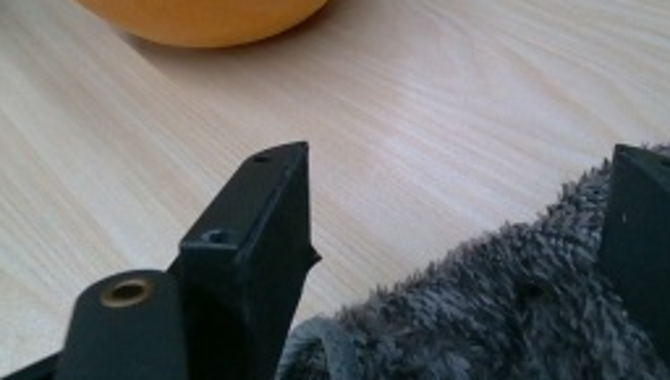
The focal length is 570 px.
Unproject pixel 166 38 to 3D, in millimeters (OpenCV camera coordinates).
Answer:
(-64, -59, 223)

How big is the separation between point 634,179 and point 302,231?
54mm

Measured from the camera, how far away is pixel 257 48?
24.5cm

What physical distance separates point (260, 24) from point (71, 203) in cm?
9.3

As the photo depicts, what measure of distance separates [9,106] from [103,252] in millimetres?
101

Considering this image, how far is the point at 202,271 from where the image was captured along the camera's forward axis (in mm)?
72

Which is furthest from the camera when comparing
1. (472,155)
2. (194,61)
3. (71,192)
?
(194,61)

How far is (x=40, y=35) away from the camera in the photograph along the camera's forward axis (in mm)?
283

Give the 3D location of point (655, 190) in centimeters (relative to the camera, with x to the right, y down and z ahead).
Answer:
(4.7, 0.0, 7.9)

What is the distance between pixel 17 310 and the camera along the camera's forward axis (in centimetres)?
19.2

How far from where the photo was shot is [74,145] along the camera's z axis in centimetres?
23.1

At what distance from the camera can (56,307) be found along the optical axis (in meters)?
0.189

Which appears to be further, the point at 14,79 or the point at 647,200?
the point at 14,79

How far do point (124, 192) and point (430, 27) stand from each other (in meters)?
0.134

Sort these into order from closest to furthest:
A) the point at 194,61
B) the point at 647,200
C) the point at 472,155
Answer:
the point at 647,200, the point at 472,155, the point at 194,61

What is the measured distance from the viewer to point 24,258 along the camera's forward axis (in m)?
0.204

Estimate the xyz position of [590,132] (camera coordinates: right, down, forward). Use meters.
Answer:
(0.087, -0.019, 0.184)

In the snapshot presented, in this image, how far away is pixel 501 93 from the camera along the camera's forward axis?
20.3 centimetres

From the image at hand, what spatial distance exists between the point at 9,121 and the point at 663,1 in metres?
0.273

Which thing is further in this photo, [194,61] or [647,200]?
[194,61]

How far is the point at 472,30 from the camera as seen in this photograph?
0.225 metres

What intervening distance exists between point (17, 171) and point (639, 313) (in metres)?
0.222

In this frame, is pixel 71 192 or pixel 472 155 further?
pixel 71 192
